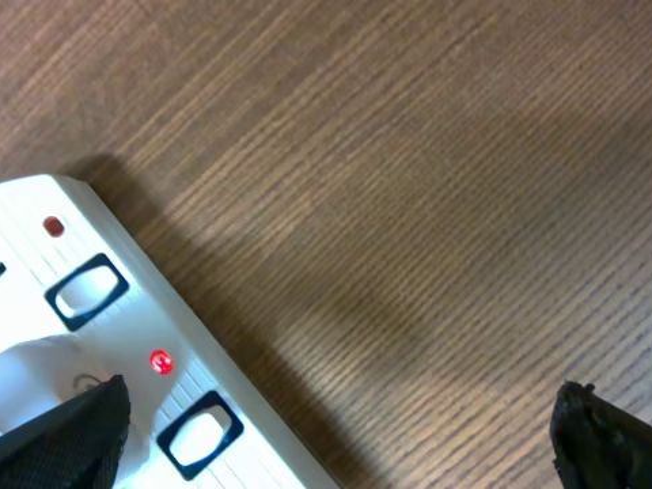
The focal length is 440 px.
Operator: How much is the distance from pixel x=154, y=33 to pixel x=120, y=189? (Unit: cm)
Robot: approximately 5.7 cm
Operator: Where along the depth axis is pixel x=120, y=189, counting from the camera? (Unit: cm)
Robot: approximately 15.7 cm
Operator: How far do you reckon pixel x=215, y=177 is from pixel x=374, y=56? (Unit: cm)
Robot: approximately 6.7 cm
